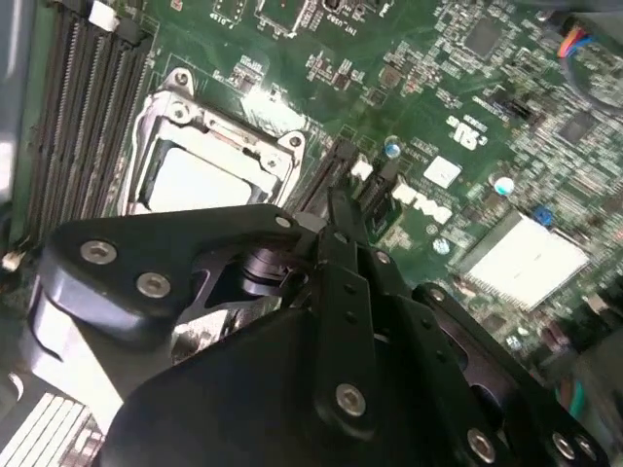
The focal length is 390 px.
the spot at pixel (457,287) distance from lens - 0.215 meters.
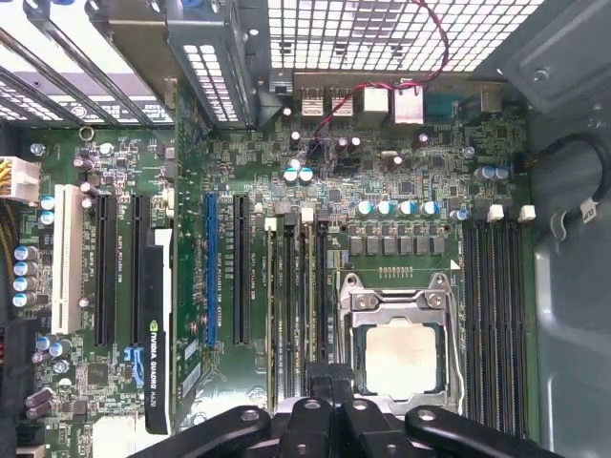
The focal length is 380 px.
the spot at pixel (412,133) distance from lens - 0.231 meters.
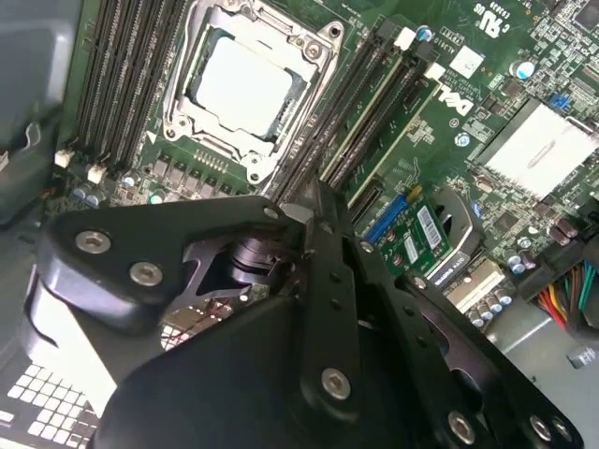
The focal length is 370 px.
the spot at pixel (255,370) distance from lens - 0.069 meters.
